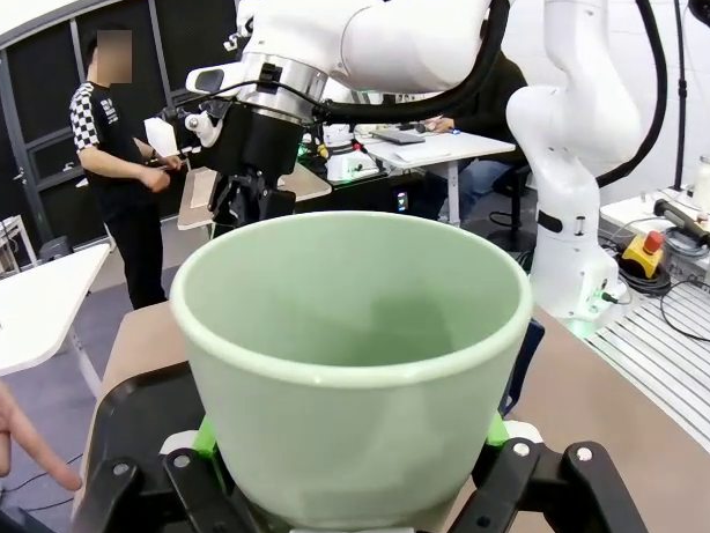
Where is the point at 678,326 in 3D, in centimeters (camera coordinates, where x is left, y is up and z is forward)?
(-60.5, -10.9, 61.2)

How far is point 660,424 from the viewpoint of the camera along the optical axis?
12.16 inches

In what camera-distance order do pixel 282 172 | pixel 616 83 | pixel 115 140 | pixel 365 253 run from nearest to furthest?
1. pixel 365 253
2. pixel 282 172
3. pixel 616 83
4. pixel 115 140

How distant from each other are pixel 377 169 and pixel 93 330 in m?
2.154

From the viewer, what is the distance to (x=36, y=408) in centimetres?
171.9

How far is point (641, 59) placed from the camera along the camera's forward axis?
6.315 feet

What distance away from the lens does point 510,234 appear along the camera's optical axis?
271.5 cm

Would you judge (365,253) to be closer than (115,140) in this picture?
Yes

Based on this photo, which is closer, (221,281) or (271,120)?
(221,281)

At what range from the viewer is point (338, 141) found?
1656mm

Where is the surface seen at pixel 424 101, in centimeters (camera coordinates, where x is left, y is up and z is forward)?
(-6.3, 14.8, 35.2)

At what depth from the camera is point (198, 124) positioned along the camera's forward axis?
33.9 centimetres

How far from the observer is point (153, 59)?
12.078 feet

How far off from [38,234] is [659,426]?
514.5 cm

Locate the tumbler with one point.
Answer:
(352, 360)

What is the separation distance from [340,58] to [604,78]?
0.410 m

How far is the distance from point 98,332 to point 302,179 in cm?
176.6

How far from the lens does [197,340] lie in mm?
71
